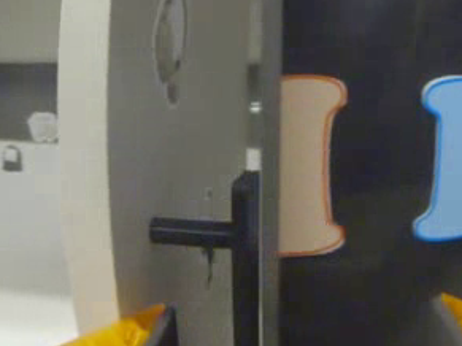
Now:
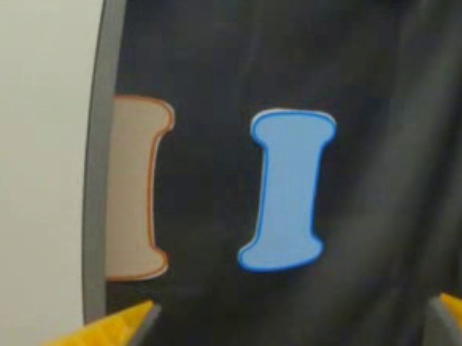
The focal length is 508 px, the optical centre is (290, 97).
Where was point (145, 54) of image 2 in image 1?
[311, 32]
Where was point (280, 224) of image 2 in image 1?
[455, 193]
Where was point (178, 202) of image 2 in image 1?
[356, 176]
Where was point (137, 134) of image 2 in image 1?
[309, 113]
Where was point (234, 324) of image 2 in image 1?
[410, 294]
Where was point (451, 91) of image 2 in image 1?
out of view
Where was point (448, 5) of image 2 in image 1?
out of view
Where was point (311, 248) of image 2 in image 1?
out of view
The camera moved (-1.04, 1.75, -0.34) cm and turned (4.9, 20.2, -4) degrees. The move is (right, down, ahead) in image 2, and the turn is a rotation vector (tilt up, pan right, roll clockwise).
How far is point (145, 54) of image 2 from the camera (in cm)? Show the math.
Match in image 1: (311, 32)
Lens distortion: too large to triangulate
Depth ≈ 72.4 cm
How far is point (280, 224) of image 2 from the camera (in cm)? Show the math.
Match in image 1: (455, 193)
Lens distortion: too large to triangulate
Depth ≈ 82.6 cm
